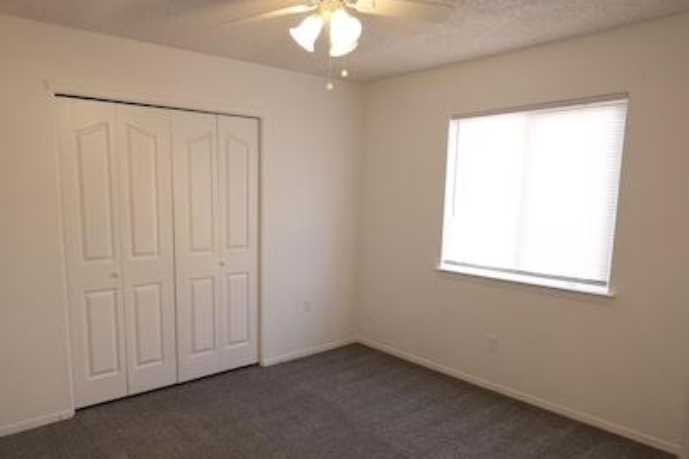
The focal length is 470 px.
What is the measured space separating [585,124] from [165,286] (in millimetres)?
3124

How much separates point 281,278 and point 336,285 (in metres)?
0.67

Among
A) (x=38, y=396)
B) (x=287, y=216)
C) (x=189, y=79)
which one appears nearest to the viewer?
(x=38, y=396)

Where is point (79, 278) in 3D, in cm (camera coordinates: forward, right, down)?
(294, -179, 33)

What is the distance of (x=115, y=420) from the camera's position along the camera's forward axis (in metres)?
2.87

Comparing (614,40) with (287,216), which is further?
(287,216)

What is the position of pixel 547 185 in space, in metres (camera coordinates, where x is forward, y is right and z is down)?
(3.56, 1.41, -0.29)

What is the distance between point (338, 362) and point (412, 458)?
5.04 ft

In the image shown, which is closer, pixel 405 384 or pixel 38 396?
pixel 38 396

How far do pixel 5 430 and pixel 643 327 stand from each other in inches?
158

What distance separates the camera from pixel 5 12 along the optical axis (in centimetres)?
256

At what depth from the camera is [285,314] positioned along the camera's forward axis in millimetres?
4140

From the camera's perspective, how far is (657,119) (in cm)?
301

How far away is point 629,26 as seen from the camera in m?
3.09

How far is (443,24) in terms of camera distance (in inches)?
117

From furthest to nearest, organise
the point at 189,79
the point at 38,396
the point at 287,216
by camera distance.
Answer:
1. the point at 287,216
2. the point at 189,79
3. the point at 38,396

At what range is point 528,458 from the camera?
9.18ft

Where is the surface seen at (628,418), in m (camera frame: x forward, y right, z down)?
(3.12, 1.77, 1.22)

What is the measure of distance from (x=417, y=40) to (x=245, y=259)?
2062 mm

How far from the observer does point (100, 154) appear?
9.84 ft

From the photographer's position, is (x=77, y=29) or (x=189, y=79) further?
(x=189, y=79)

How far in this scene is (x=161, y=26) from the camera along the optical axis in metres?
2.87

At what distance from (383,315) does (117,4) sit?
3279 mm
